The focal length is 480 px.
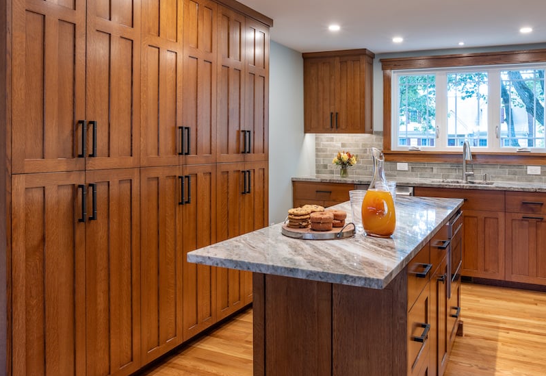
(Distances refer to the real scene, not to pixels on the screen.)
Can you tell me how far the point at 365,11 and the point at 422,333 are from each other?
8.58 ft

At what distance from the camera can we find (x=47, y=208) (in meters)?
2.15

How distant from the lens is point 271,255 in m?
1.69

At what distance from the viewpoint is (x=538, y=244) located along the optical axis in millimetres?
4318

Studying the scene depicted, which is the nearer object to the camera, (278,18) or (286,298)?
(286,298)

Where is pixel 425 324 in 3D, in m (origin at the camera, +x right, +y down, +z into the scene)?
(0.65, 0.58, 2.04)

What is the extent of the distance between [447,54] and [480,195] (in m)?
1.61

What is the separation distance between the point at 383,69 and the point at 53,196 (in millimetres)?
4127

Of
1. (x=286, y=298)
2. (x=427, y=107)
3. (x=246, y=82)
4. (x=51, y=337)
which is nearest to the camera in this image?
(x=286, y=298)

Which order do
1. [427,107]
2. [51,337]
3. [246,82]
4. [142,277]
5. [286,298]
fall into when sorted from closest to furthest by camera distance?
[286,298] → [51,337] → [142,277] → [246,82] → [427,107]

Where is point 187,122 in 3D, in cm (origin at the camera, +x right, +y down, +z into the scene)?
(-53, -41, 300)

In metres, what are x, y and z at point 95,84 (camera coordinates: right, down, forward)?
(-0.87, -0.51, 2.35)

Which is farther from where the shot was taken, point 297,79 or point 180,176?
point 297,79

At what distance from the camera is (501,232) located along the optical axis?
4.44 m

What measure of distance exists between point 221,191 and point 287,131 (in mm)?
1880

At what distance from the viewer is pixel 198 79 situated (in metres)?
3.07

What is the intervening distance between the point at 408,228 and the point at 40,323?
66.4 inches

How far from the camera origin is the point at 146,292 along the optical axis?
9.01 feet

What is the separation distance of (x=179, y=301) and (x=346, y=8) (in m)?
2.44

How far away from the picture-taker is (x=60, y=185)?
2.20m

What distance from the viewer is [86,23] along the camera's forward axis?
2273 mm

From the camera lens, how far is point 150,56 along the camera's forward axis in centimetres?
267

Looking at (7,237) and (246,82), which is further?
(246,82)
